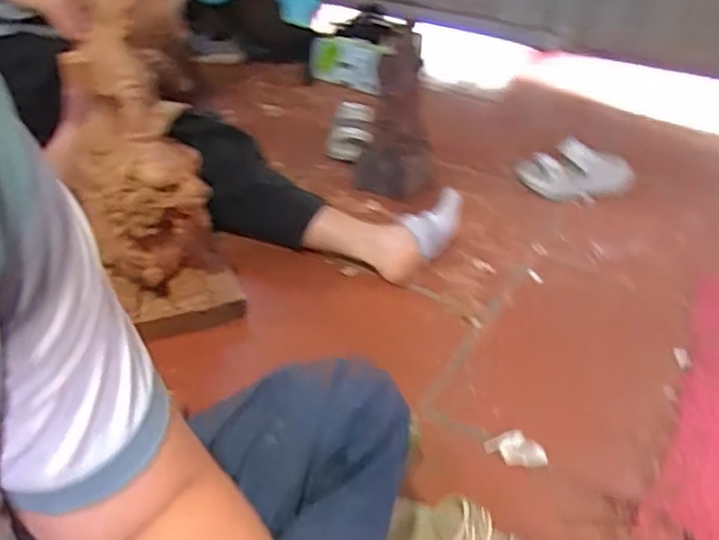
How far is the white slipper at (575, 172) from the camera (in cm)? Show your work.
Edge pixels: (517, 177), (627, 162)
Physical size parallel to the image plane ≈ 25.9 cm
Apparent size = √((627 - 517)² + (177 - 162)²) = 111 px
Focal length ≈ 650 px
Depth = focal length · physical size / apparent size = 650 · 25.9 / 111 = 151.7 cm
